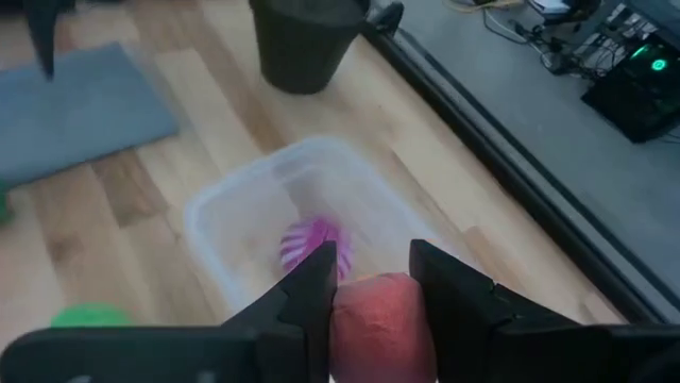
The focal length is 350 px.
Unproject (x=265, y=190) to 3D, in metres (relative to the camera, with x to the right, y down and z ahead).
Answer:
(-0.050, -0.002, 0.227)

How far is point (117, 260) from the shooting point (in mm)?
247

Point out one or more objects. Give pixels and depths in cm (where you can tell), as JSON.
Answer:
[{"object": "purple striped toy", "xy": [308, 244]}, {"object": "pinkish-peach rounded toy fruit", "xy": [380, 318], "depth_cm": 8.3}, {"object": "black plant pot", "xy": [308, 43], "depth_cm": 32.2}]

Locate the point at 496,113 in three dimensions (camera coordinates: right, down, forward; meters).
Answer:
(0.940, -0.485, 2.084)

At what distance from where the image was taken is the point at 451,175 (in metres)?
0.383

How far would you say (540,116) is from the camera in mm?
2189

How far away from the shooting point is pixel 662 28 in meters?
2.111

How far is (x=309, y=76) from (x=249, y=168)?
7.36 inches

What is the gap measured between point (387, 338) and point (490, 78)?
2538 millimetres

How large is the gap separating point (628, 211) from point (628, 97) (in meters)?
0.859

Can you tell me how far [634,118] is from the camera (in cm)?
225.3

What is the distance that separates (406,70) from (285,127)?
0.639ft

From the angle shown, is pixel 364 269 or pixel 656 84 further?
pixel 656 84

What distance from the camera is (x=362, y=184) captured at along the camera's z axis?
24.7cm

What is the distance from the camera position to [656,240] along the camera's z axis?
72.08 inches

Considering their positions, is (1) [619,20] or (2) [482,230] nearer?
(2) [482,230]

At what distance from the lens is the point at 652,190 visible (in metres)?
2.065

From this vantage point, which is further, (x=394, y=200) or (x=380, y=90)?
(x=380, y=90)
